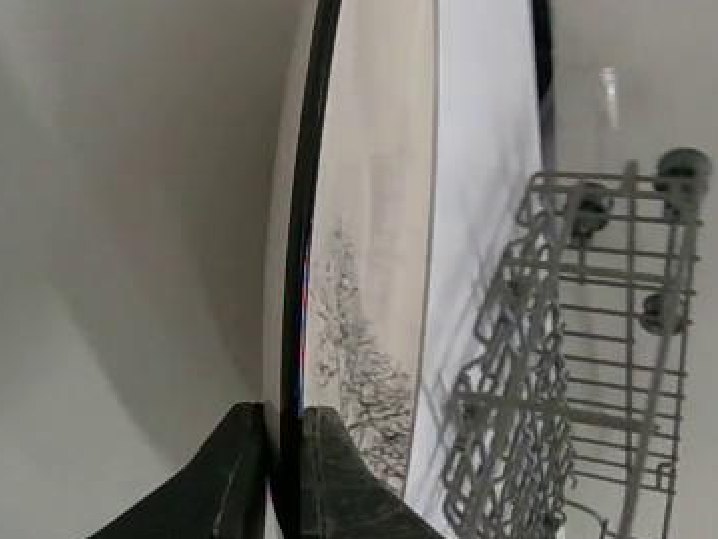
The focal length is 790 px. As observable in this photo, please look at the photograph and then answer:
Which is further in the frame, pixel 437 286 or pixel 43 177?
pixel 437 286

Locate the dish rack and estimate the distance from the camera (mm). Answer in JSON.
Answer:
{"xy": [576, 367], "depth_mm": 622}

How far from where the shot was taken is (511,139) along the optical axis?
436 millimetres

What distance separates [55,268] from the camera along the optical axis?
0.152 m

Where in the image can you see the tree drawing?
(359, 365)

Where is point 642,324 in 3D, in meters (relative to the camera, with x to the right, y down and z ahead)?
(0.192, 0.038, 0.541)

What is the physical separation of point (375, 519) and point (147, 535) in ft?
0.082

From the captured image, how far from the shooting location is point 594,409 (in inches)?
25.54

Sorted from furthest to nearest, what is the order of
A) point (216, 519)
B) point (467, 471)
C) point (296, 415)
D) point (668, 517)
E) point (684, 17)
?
point (668, 517), point (684, 17), point (467, 471), point (296, 415), point (216, 519)

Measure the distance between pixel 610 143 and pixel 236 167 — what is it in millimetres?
376

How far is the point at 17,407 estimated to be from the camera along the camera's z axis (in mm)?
146

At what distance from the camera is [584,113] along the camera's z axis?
0.516 m

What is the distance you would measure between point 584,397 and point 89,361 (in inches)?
21.45

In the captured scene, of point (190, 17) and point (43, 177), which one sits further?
point (190, 17)

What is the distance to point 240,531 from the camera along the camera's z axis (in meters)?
0.084

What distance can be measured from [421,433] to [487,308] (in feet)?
0.314

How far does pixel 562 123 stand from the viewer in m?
0.527

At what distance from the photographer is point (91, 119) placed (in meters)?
0.158

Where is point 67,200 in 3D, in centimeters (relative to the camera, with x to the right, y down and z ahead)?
(-5.7, -1.4, 15.3)
